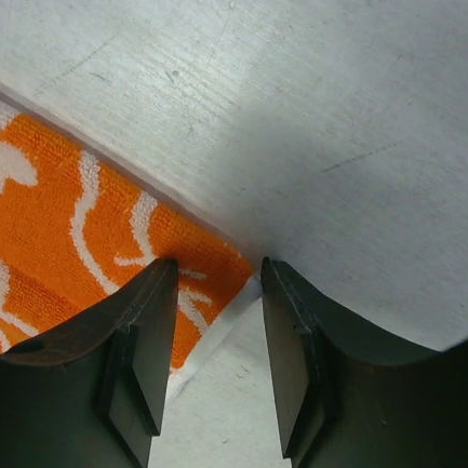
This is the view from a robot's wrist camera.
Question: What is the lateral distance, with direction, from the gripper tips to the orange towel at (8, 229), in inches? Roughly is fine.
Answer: 3 in left

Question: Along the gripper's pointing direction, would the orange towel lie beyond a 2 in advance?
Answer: nope

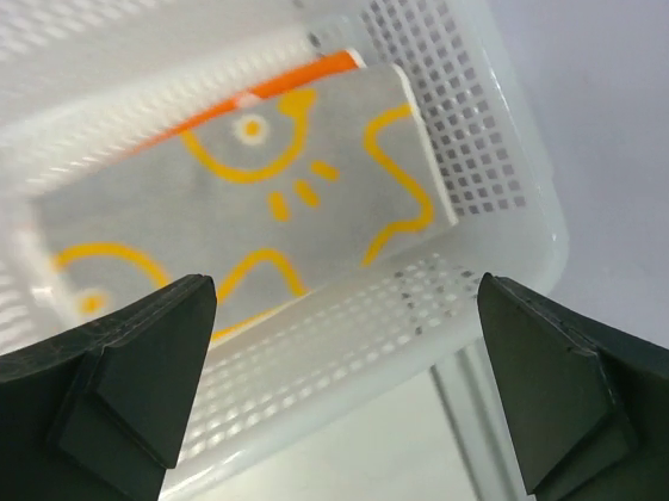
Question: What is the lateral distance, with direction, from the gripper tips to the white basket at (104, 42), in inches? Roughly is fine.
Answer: 6 in left

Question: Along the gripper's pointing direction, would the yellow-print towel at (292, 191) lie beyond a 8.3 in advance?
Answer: nope

